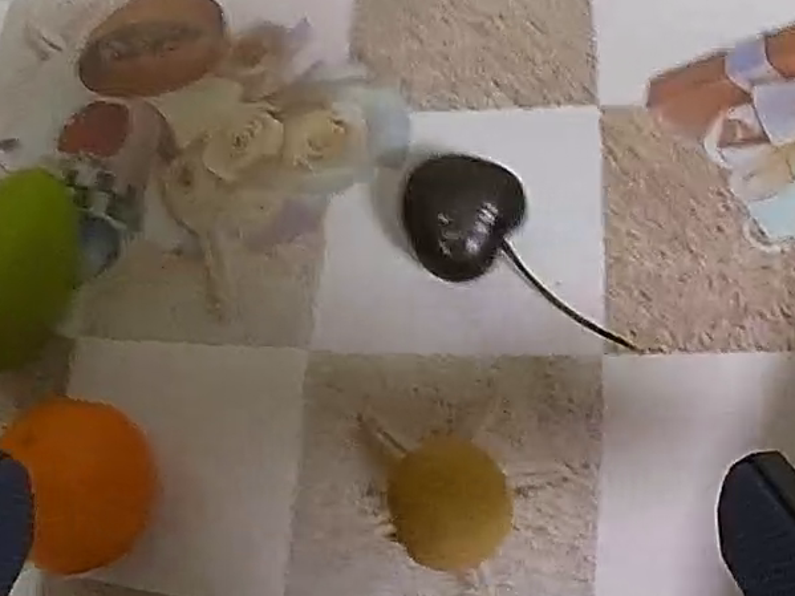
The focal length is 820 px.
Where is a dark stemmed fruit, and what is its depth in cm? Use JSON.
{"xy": [463, 217], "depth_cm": 17.2}
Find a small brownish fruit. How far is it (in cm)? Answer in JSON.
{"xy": [449, 503], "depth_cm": 14.7}
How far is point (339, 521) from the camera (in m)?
0.17
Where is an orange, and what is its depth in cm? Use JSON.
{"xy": [80, 486], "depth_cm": 15.9}
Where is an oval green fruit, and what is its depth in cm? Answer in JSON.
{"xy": [4, 267], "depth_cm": 18.8}
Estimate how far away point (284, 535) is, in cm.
17.3
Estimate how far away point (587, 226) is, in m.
0.18
